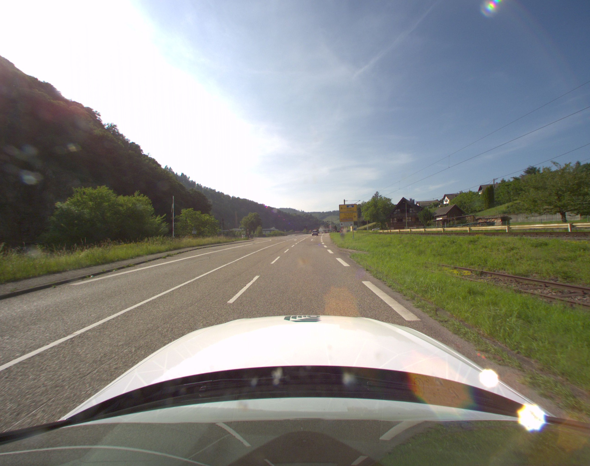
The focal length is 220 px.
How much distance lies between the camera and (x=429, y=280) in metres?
5.42

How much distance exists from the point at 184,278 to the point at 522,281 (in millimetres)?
9946

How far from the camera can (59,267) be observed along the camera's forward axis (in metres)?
8.00

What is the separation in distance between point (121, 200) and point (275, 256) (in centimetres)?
2264

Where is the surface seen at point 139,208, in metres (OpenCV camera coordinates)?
(-18.61, -2.67, 25.74)

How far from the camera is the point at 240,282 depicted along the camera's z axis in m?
6.35

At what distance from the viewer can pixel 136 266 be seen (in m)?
9.28

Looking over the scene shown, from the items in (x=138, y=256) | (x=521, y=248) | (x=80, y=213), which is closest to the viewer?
(x=521, y=248)

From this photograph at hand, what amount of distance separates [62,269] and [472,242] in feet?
56.7

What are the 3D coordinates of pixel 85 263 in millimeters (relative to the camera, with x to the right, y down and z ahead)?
(-8940, 1333, 9260)

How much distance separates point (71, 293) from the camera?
5.25m

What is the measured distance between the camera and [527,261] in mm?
7613

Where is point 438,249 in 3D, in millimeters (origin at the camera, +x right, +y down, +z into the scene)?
(7519, 918, 11900)

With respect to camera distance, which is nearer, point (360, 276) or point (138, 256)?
point (360, 276)

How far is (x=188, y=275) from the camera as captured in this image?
734 cm

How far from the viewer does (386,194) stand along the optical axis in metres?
78.0

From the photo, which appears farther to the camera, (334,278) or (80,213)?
(80,213)

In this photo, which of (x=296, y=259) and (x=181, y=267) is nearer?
(x=181, y=267)

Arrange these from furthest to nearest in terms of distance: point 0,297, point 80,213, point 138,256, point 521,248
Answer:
point 80,213 → point 138,256 → point 521,248 → point 0,297

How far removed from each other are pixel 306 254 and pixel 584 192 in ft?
86.8

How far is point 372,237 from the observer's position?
21966 millimetres

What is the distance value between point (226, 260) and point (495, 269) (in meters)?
11.2

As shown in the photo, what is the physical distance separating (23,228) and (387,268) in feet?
291
